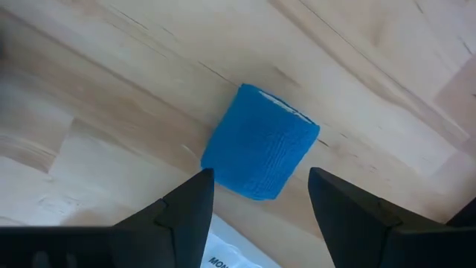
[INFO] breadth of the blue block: 4.8cm
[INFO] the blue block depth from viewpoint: 12.4cm
